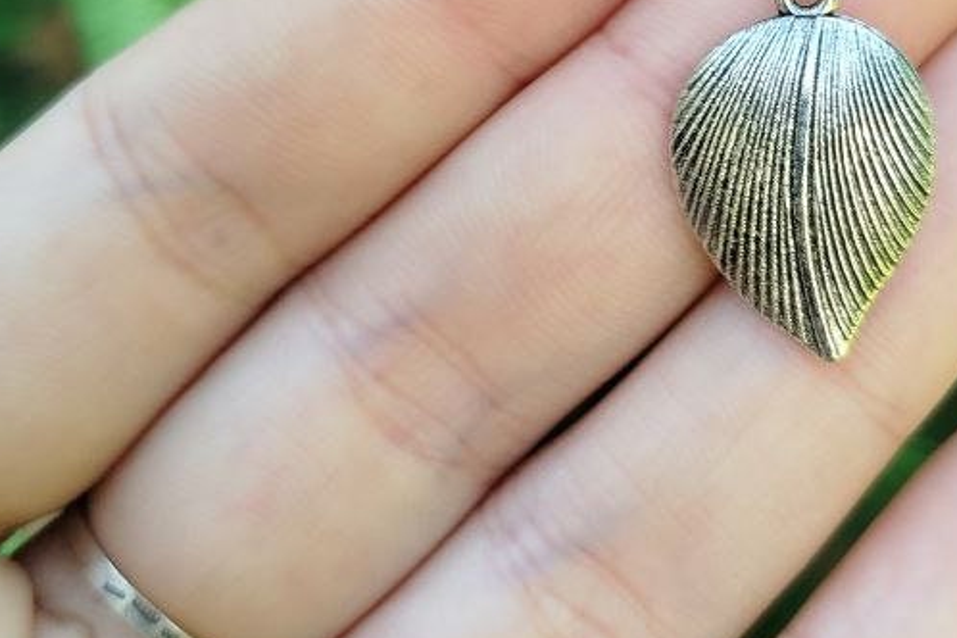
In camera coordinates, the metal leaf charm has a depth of 16.9 cm.
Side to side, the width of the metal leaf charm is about 1.7 cm.
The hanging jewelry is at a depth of 17.1 cm.
